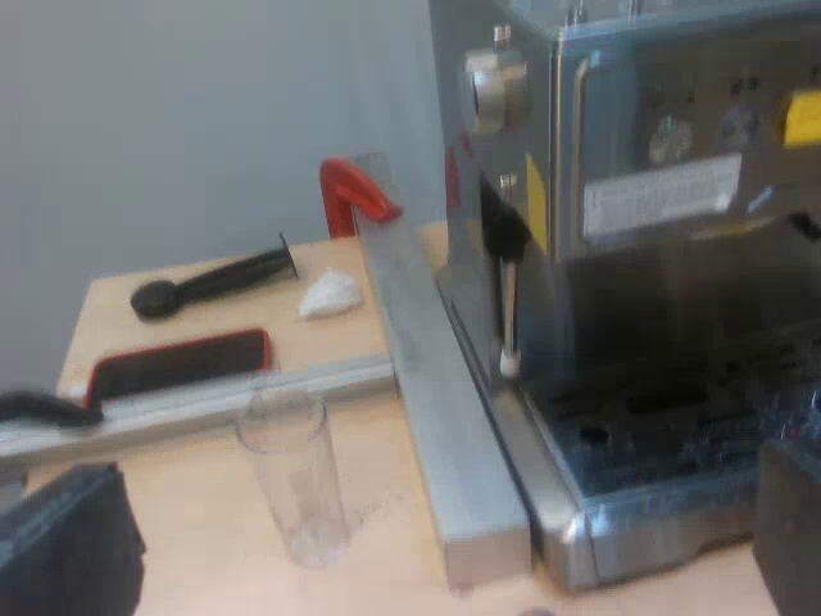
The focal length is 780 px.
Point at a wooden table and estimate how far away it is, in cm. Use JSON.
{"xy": [193, 501], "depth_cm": 55.6}
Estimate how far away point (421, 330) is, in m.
0.608
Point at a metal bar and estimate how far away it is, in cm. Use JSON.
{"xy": [431, 385], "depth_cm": 55.2}
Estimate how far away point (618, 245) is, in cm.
34.4
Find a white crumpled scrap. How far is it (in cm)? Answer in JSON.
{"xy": [330, 294], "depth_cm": 72.2}
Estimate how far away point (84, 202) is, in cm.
91.0
